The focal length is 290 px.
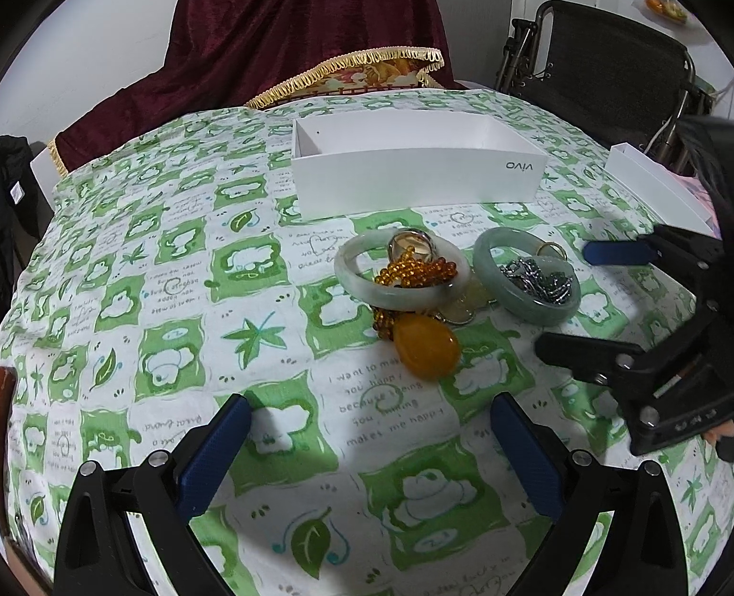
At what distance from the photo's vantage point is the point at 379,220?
0.605ft

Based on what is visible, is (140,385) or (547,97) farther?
(547,97)

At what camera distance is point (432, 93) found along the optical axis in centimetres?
42.1

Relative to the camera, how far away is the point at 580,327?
132 mm

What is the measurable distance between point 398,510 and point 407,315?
0.261ft

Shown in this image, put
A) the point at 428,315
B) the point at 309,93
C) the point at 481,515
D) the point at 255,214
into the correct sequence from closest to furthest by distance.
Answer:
1. the point at 481,515
2. the point at 428,315
3. the point at 255,214
4. the point at 309,93

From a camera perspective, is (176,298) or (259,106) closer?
(176,298)

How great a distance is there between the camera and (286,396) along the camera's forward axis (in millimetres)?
112

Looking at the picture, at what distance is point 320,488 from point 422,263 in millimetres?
102

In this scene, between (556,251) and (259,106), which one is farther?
(259,106)

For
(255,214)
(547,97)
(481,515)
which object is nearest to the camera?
(481,515)

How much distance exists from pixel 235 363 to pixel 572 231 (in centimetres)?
24.3

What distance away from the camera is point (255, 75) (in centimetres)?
34.5

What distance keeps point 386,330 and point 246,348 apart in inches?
2.56

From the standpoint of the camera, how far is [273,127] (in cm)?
31.4

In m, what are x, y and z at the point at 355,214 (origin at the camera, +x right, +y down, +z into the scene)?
(-0.008, -0.056, 0.189)

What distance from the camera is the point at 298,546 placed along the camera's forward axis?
0.07m

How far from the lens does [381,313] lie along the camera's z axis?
128 mm

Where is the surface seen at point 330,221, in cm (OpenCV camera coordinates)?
(-2.4, -4.9, 18.3)

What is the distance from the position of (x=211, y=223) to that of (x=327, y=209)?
0.280ft

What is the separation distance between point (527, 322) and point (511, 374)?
3.3cm

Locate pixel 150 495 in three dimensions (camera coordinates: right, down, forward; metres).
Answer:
(-0.055, 0.048, 0.046)

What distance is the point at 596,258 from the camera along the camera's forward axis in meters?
0.16
